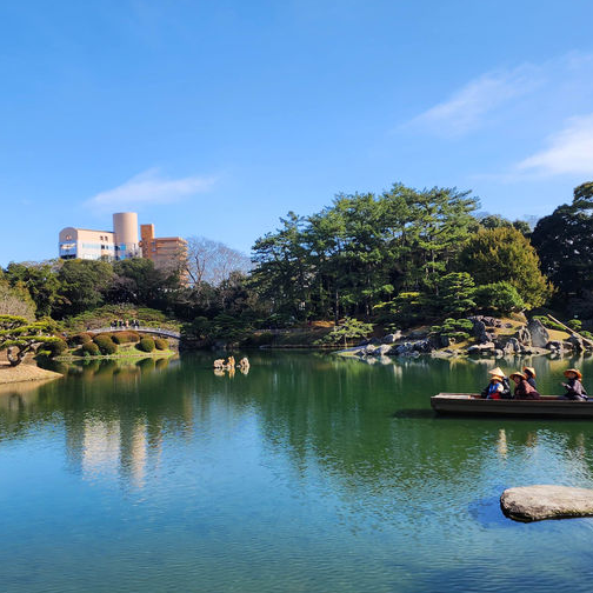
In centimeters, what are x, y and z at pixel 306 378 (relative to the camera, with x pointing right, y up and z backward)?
(44, -357, -2417)

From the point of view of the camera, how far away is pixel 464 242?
43.0 m

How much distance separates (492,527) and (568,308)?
41082 mm

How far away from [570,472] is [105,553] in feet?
22.4

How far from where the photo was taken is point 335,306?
1774 inches

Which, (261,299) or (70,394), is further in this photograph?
(261,299)

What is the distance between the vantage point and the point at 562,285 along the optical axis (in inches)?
1763

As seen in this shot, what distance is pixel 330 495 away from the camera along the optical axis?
783 cm

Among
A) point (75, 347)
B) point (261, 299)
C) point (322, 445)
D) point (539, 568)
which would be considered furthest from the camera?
point (261, 299)

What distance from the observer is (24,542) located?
6516 millimetres

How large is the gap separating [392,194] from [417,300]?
31.4 feet

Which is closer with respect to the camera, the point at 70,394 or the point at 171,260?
the point at 70,394

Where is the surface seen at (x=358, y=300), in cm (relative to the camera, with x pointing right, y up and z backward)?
(465, -35, -4212)

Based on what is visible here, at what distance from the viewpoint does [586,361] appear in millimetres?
26389

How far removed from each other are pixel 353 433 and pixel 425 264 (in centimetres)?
3104

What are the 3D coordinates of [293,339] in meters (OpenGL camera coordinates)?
(-0.23, -3.46, -44.47)

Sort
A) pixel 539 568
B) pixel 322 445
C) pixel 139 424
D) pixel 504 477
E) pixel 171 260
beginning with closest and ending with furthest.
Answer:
pixel 539 568 → pixel 504 477 → pixel 322 445 → pixel 139 424 → pixel 171 260

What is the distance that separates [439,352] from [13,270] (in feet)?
117

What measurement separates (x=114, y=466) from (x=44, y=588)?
4639 mm

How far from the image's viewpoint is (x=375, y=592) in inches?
195

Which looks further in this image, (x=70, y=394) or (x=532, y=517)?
(x=70, y=394)

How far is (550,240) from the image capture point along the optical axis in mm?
45630

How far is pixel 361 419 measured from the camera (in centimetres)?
1371
